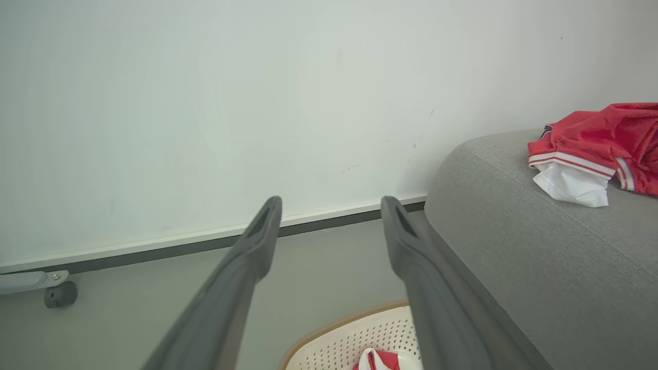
Relative to the camera, is point x=209, y=98 nearer than point x=340, y=303? Write 1 for yes and 0 for no.
1
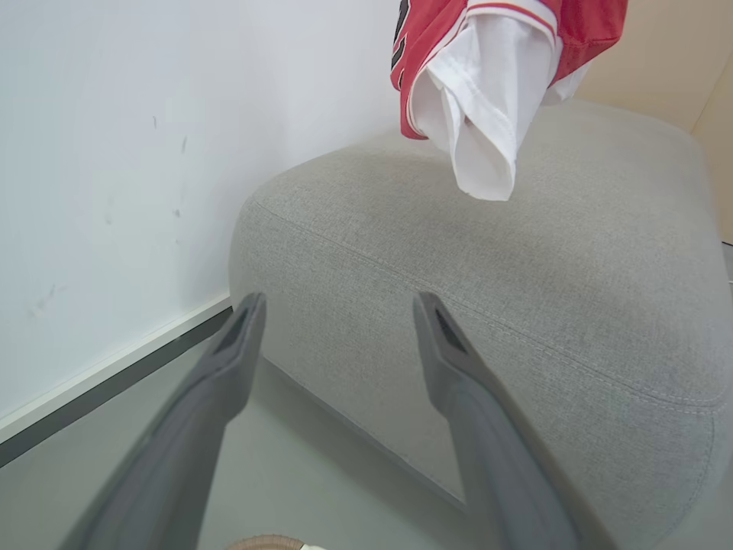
Relative to the camera, is point x=313, y=161 nearer than point x=486, y=483? Write 1 for yes and 0 for no.
0
